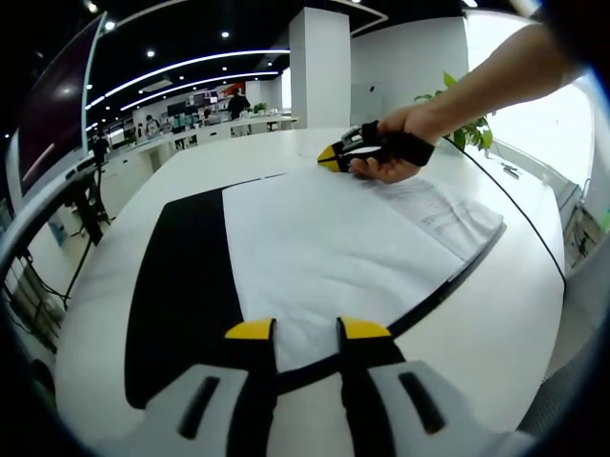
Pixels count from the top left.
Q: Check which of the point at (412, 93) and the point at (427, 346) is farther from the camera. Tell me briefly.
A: the point at (412, 93)
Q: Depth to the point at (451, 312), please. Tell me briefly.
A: Depth: 11.7 centimetres.
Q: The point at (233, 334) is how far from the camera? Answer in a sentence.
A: That's 8.4 centimetres.
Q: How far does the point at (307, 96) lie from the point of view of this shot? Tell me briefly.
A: 229.9 centimetres or so.
